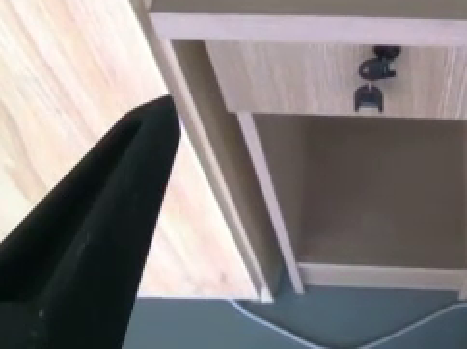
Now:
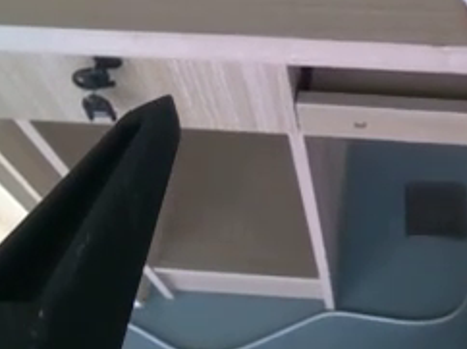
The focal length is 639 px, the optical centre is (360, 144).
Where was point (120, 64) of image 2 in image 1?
[398, 53]
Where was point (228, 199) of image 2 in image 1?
[362, 193]
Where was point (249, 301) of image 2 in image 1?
[382, 295]
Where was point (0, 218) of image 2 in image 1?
[189, 216]
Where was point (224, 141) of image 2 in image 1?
[349, 135]
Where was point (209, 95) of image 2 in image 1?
out of view
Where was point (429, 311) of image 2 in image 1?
out of view
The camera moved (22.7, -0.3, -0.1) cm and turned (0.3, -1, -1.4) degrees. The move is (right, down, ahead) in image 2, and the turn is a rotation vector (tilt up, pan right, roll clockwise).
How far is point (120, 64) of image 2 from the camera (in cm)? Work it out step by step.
Match in image 1: (398, 53)
Lens distortion: small
With the camera's turn undone = (398, 53) rotated by (-0.3, 1, 1.4) degrees = (411, 57)
Parallax in x = 411 - 120 = 291 px
Pixels from centre = 411 - 360 = 51 px
Depth = (focal length × move right - pixels from centre × move ahead) / parallax = (639 × 22.7 - 51 × (-0.1)) / 291 = (14505.3 - (-5.1)) / 291 = 14510.4 / 291 = 49.9 cm
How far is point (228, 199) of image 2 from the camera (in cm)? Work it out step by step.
Match in image 1: (362, 193)
Lens distortion: small
With the camera's turn undone = (362, 193) rotated by (-0.3, 1, 1.4) degrees = (372, 197)
Parallax in x = 372 - 228 = 144 px
Pixels from centre = 372 - 360 = 12 px
Depth = (focal length × move right - pixels from centre × move ahead) / parallax = (639 × 22.7 - 12 × (-0.1)) / 144 = (14505.3 - (-1.2)) / 144 = 14506.5 / 144 = 100.7 cm
